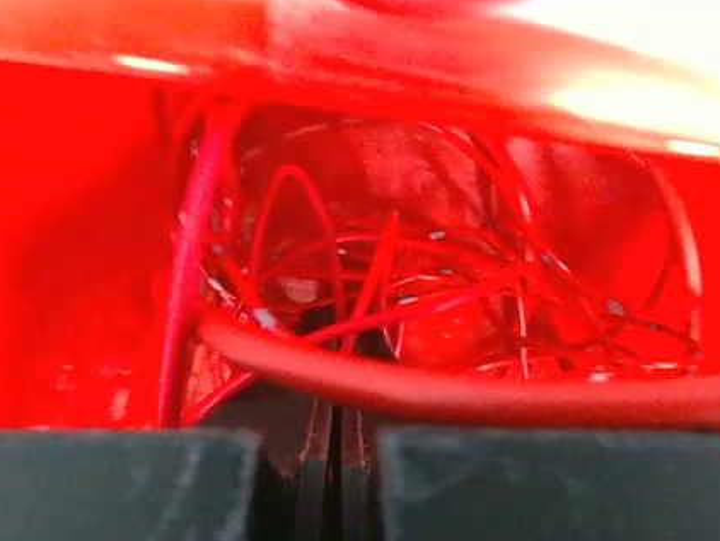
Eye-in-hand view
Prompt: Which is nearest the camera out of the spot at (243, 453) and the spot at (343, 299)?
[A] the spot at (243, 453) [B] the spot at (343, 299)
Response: [A]

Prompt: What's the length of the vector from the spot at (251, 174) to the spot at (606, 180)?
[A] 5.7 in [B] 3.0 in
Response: [B]

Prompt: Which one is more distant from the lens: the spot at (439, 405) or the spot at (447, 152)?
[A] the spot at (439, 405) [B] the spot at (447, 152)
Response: [B]

